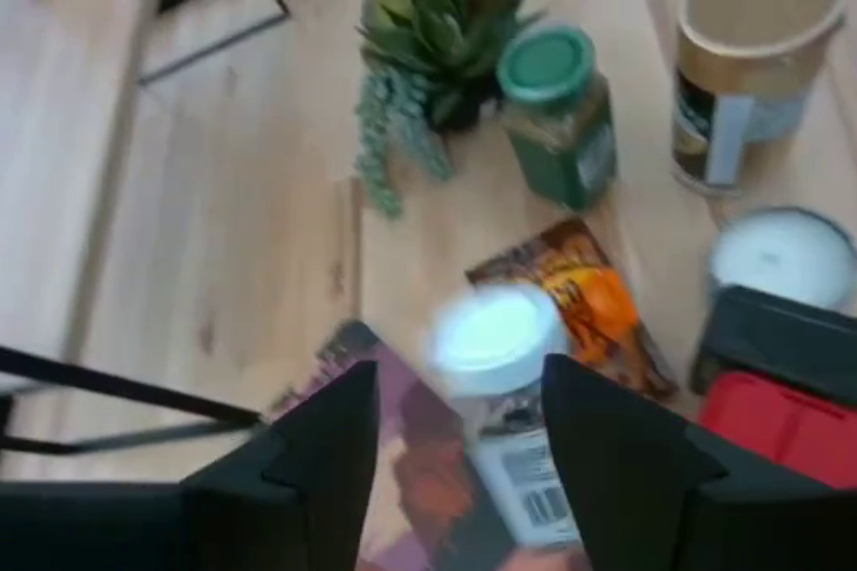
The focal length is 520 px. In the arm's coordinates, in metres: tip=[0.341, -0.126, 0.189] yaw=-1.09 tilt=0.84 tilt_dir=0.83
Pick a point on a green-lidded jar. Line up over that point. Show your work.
Green-lidded jar: pixel (557, 118)
Going straight down, the gripper lands at: (569, 476)
Gap right in the picture ≈ 0.024 m, ignoring height (the point only appears left of the landing spot because of the viewpoint)
Gap up in the picture ≈ 0.153 m
Picture right, in the arm's axes = (cos(yaw), sin(yaw)) = (cos(-1.09), sin(-1.09)) = (0.462, -0.887)
Picture up, in the arm's axes = (-sin(yaw), cos(yaw)) = (0.887, 0.462)
Move = gap right * picture right + gap up * picture up = 0.024 * (0.462, -0.887) + 0.153 * (0.887, 0.462) = (0.147, 0.049) m
Goal = tip + move = (0.341, -0.126) + (0.147, 0.049) = (0.488, -0.077) m
Distance to move = sqrt(0.147^2 + 0.049^2) = 0.155 m
Lined up already (within 0.02 m)? 0.155 >= 0.02, so no
